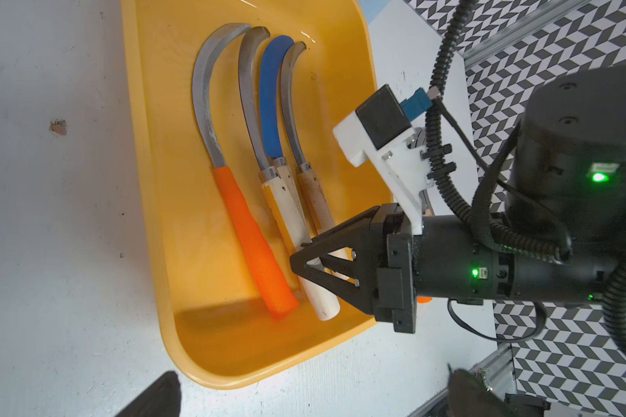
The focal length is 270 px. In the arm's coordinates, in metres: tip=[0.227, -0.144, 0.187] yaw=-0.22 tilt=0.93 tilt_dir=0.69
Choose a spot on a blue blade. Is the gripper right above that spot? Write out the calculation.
Blue blade: at (276, 49)
Spot straight below the gripper: (166, 322)
Offset right in the image ≈ 0.083 m
Offset up in the image ≈ 0.267 m
Image right, in the arm's axes = (cos(yaw), sin(yaw)) = (cos(-0.22), sin(-0.22)) = (0.976, -0.218)
Image up, in the arm's axes = (-sin(yaw), cos(yaw)) = (0.218, 0.976)
Move = offset right × image right + offset up × image up = 0.083 × (0.976, -0.218) + 0.267 × (0.218, 0.976) = (0.139, 0.242) m
New position = tip + move = (0.227, -0.144) + (0.139, 0.242) = (0.366, 0.098) m
Length of the move = √(0.139² + 0.242²) = 0.279 m
Lined up (within 0.02 m)? 0.279 ≥ 0.02, so no
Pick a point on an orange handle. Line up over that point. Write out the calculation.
Orange handle: at (279, 298)
Spot straight below the gripper: (166, 322)
Offset right in the image ≈ 0.091 m
Offset up in the image ≈ 0.014 m
Image right, in the arm's axes = (cos(yaw), sin(yaw)) = (cos(-0.22), sin(-0.22)) = (0.976, -0.218)
Image up, in the arm's axes = (-sin(yaw), cos(yaw)) = (0.218, 0.976)
Move = offset right × image right + offset up × image up = 0.091 × (0.976, -0.218) + 0.014 × (0.218, 0.976) = (0.092, -0.006) m
New position = tip + move = (0.227, -0.144) + (0.092, -0.006) = (0.319, -0.150) m
Length of the move = √(0.092² + (-0.006)²) = 0.092 m
Lined up to begin with (within 0.02 m)? 0.092 ≥ 0.02, so no
